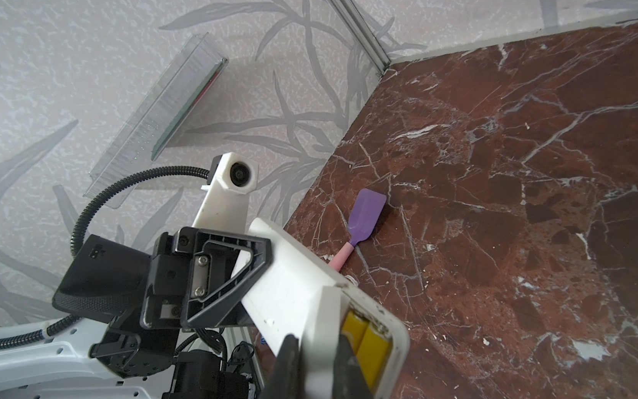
I need to know: is the purple spatula at (367, 217) over 90 cm from the camera? Return a boolean.
false
I need to know: is point (320, 74) over 40 cm from the camera? Return a boolean.
true
I need to know: is point (153, 359) over 60 cm from the camera? Return a boolean.
false
I need to know: is point (370, 181) over 25 cm from the camera? Return a boolean.
true
